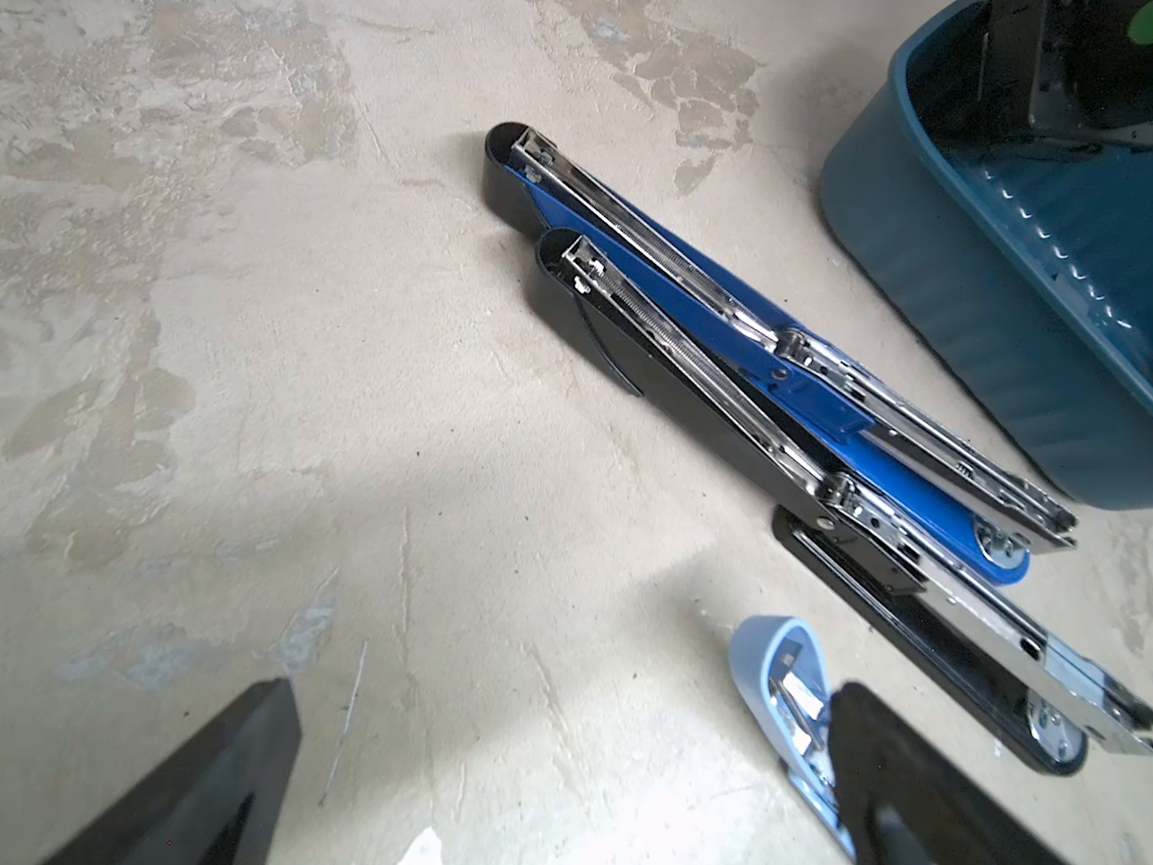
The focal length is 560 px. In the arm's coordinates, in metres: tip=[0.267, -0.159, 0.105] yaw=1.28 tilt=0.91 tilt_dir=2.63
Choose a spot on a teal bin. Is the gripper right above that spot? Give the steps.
Teal bin: pixel (1116, 319)
Going straight down, the gripper lands at: (474, 692)
Error right in the image: about 0.374 m
Error up in the image: about 0.178 m
Image right, in the arm's axes = (cos(yaw), sin(yaw)) = (cos(1.28), sin(1.28)) = (0.287, 0.958)
Image up, in the arm's axes = (-sin(yaw), cos(yaw)) = (-0.958, 0.287)
Move = error right * image right + error up * image up = 0.374 * (0.287, 0.958) + 0.178 * (-0.958, 0.287) = (-0.063, 0.409) m
Goal = tip + move = (0.267, -0.159) + (-0.063, 0.409) = (0.204, 0.250) m
Distance to move = sqrt((-0.063)^2 + 0.409^2) = 0.414 m
Lined up (within 0.02 m)? 0.414 >= 0.02, so no
